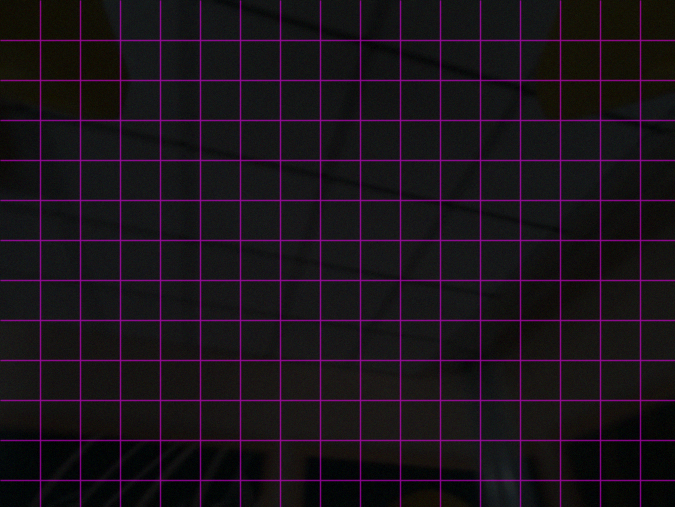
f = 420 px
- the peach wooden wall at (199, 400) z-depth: 0.473 meters
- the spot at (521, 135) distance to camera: 0.278 meters
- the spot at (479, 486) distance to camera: 0.497 meters
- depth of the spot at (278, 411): 0.490 meters
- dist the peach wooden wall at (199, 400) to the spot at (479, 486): 0.347 meters
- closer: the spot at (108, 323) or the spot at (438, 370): The spot at (108, 323)
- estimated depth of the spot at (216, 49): 0.238 meters
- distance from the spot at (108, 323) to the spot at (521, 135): 0.461 meters
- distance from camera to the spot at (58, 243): 0.369 meters
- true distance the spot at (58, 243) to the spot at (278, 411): 0.291 meters
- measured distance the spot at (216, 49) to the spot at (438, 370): 0.487 meters
